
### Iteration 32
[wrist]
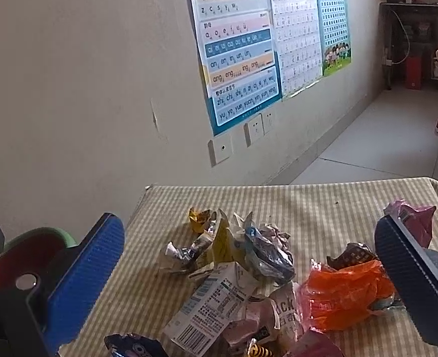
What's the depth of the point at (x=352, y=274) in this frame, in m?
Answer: 0.297 m
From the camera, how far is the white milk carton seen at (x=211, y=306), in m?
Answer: 0.289 m
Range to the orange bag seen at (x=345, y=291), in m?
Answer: 0.288 m

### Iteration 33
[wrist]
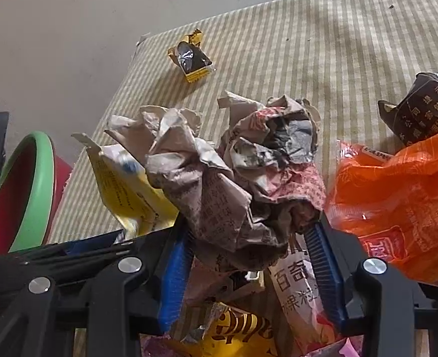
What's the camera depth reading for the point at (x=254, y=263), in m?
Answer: 0.108 m
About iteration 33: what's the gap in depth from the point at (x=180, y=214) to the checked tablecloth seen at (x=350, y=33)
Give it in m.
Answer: 0.128 m

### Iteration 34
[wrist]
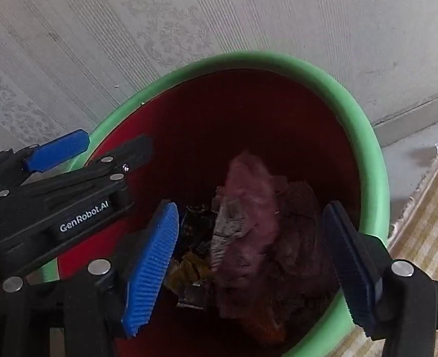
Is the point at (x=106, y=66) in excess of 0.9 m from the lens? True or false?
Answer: false
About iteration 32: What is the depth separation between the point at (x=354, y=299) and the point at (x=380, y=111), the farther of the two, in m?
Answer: 1.527 m
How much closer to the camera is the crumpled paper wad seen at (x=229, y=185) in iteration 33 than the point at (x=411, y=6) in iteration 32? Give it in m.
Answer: 1.742 m
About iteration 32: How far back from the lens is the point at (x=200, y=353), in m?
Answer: 0.271 m
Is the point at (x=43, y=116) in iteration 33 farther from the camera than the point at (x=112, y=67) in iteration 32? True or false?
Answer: false
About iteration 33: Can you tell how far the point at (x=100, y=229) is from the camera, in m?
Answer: 0.273 m
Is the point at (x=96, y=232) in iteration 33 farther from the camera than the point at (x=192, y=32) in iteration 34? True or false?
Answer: false
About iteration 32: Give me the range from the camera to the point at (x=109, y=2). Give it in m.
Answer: 0.587 m
